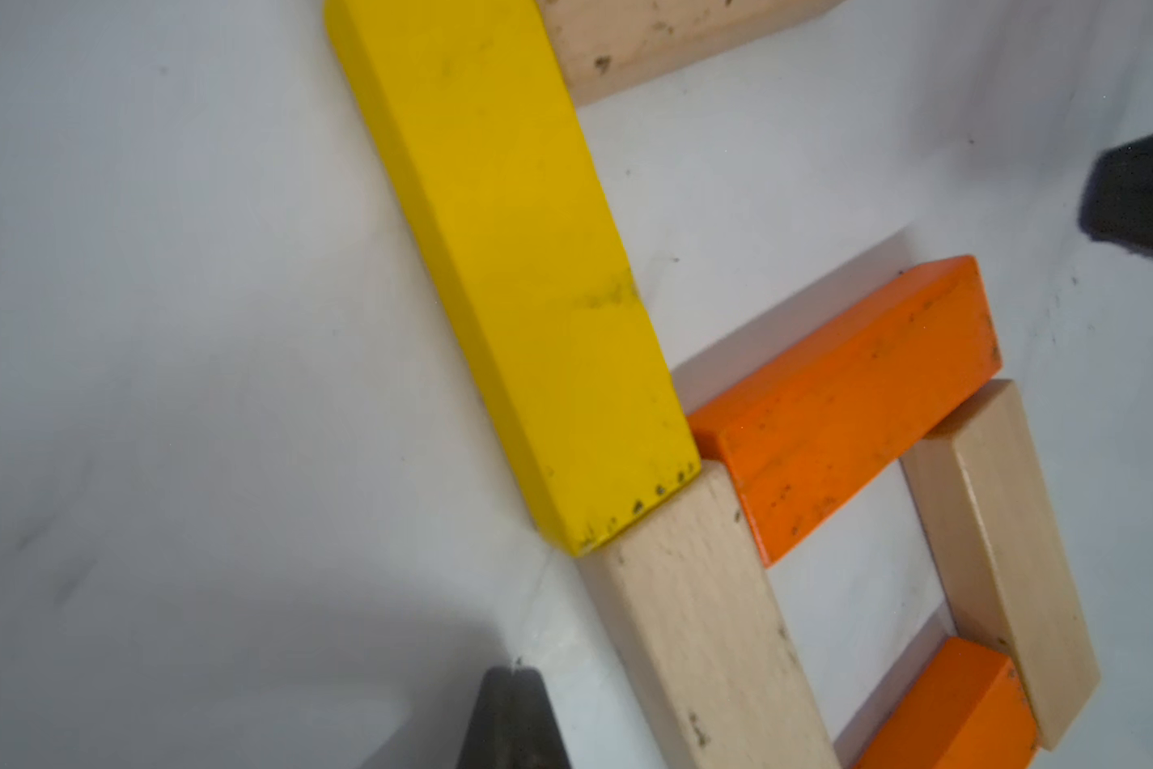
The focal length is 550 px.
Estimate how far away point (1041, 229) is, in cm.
16.3
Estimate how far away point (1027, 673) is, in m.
0.137
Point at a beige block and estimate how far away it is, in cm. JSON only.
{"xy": [975, 473], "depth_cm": 12.9}
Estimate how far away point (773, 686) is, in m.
0.104
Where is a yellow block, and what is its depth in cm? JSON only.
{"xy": [435, 31], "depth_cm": 7.7}
